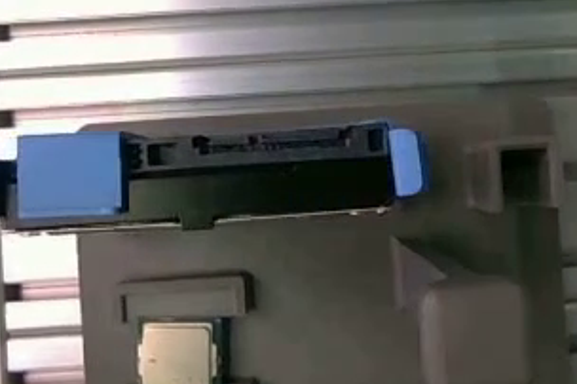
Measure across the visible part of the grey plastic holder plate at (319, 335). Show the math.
Actual size ≈ 21.5 cm
Edges: (85, 336), (559, 278)
Apparent size = √((559 − 85)² + (336 − 278)²) = 478 px
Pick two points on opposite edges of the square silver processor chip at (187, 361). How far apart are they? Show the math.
Actual size ≈ 3.4 cm
Edges: (139, 361), (219, 361)
Apparent size = 219 − 139 = 80 px
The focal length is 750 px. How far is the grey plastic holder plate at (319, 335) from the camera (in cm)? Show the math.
Depth = focal length × actual size / apparent size = 750 × 21.5 / 478 = 33.7 cm
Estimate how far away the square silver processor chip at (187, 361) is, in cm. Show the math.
Depth = focal length × actual size / apparent size = 750 × 3.4 / 80 = 31.9 cm
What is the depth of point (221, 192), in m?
0.190
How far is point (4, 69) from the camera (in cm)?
34.3
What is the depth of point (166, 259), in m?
0.333
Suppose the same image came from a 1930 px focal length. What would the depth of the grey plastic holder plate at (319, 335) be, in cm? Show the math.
Depth = focal length × actual size / apparent size = 1930 × 21.5 / 478 = 86.8 cm
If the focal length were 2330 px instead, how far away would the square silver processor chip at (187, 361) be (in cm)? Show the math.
Depth = focal length × actual size / apparent size = 2330 × 3.4 / 80 = 99.0 cm
